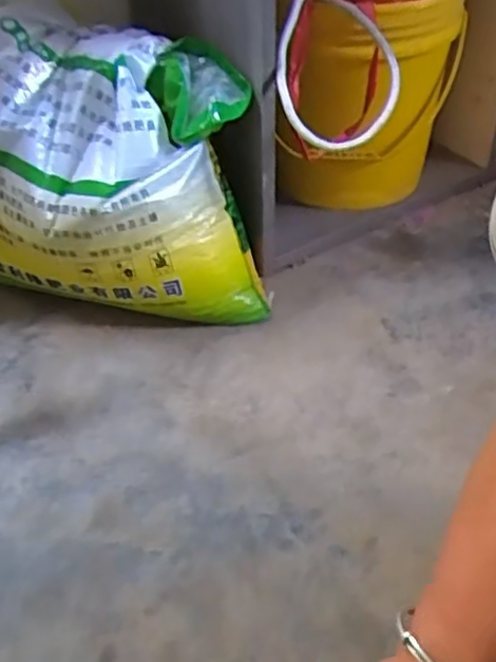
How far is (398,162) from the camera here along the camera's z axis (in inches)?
35.53

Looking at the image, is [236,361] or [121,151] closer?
[121,151]

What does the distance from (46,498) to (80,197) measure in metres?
0.293

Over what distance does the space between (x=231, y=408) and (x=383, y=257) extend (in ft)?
1.026

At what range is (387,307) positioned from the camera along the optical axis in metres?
0.830

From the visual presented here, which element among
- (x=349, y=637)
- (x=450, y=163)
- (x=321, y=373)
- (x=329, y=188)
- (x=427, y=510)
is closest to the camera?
(x=349, y=637)

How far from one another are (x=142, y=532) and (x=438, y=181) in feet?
2.263

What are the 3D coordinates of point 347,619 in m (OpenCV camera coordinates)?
(0.080, 0.231, 0.546)

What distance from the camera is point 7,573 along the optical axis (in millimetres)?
585

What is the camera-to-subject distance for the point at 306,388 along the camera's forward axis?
2.419 feet

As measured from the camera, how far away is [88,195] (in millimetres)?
687

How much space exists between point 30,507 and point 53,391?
0.493 ft

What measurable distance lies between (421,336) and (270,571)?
344mm

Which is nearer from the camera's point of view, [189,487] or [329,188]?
[189,487]

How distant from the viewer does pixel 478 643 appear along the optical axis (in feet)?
1.101

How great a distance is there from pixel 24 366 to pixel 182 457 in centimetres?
22.7

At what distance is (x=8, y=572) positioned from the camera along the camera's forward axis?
58.6 cm

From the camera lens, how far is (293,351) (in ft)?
2.568

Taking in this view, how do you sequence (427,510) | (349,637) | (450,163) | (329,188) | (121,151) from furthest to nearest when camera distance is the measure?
1. (450,163)
2. (329,188)
3. (121,151)
4. (427,510)
5. (349,637)

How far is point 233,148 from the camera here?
787 mm

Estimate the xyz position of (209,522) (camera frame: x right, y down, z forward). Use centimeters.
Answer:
(-3.5, 17.4, 62.3)

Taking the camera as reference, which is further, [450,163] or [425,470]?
[450,163]

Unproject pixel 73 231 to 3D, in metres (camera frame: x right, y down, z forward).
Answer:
(-0.176, -0.100, 0.701)
